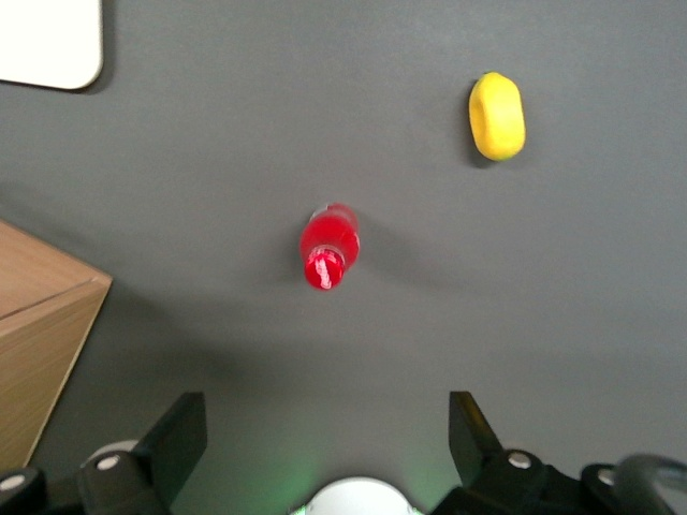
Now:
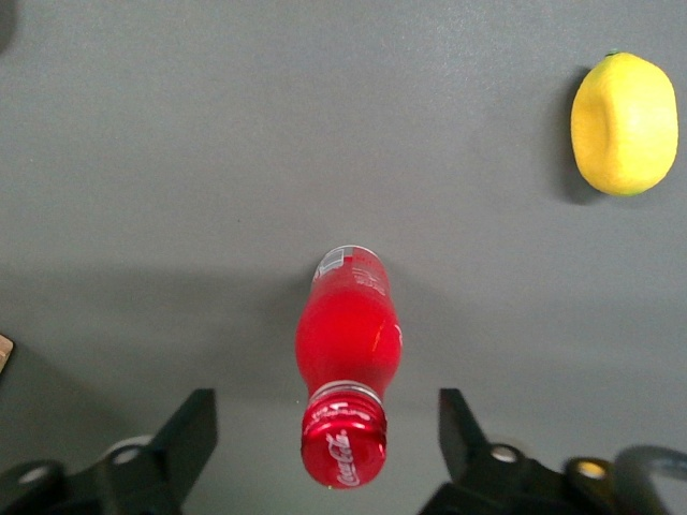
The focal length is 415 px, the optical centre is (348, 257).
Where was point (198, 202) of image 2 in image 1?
[232, 177]
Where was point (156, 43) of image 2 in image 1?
[203, 76]
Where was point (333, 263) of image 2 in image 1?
[321, 210]
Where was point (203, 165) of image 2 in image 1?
[235, 153]
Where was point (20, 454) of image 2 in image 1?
[117, 356]
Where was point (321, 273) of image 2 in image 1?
[314, 216]
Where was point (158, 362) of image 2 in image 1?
[208, 287]
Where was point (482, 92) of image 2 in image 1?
[411, 99]
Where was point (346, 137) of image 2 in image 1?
[326, 131]
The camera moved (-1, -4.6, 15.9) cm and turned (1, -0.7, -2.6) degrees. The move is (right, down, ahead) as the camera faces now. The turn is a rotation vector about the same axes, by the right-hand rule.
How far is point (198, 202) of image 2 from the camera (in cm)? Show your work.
In image 1: (232, 177)
Lens distortion: small
With the camera's turn undone = (232, 177) rotated by (-1, 0.7, 2.6) degrees = (241, 180)
Parallax in x = 241 − 198 = 43 px
Pixels from centre = 241 − 348 = -107 px
Depth = (focal length × move right − pixels from centre × move ahead) / parallax = (415 × (-1) − (-107) × 15.9) / 43 = (-415 − (-1701.3)) / 43 = 1286.3 / 43 = 29.9 cm
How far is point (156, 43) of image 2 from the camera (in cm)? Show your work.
In image 1: (203, 76)
Lens distortion: small
With the camera's turn undone = (203, 76) rotated by (-1, 0.7, 2.6) degrees = (218, 79)
Parallax in x = 218 − 156 = 62 px
Pixels from centre = 218 − 348 = -130 px
Depth = (focal length × move right − pixels from centre × move ahead) / parallax = (415 × (-1) − (-130) × 15.9) / 62 = (-415 − (-2067)) / 62 = 1652 / 62 = 26.6 cm
